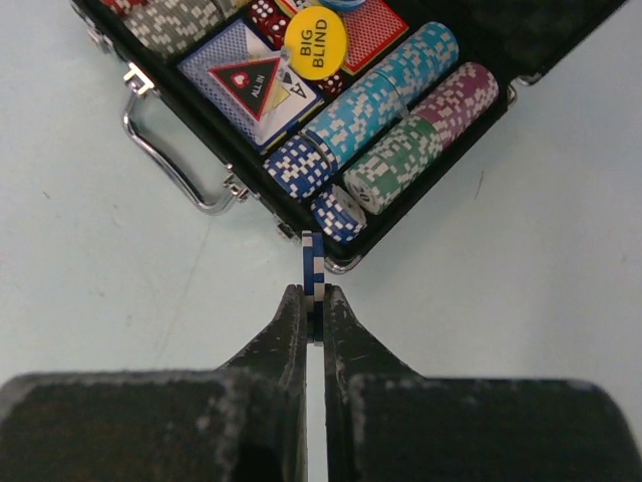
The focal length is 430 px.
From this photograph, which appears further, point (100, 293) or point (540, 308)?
point (540, 308)

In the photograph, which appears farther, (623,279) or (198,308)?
(623,279)

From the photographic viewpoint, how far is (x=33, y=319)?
0.971ft

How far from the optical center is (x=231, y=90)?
12.11 inches

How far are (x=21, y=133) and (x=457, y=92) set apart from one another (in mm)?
325

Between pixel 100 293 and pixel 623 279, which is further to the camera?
pixel 623 279

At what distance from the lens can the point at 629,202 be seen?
376 mm

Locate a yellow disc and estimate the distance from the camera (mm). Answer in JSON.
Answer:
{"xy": [315, 43], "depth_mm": 314}

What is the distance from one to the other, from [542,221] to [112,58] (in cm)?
37.2

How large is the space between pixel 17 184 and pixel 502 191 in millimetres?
377

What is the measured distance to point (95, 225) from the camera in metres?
0.313

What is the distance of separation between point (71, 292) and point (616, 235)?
437mm

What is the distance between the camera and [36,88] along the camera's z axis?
32.5cm

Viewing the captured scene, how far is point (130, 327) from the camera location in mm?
304

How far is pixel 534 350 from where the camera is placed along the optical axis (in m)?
0.339

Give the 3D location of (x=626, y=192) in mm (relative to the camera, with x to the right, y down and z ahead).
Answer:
(269, -43, 378)

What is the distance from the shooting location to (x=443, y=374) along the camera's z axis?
12.83 inches

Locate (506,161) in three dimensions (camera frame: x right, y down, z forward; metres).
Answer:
(0.157, -0.068, 0.368)
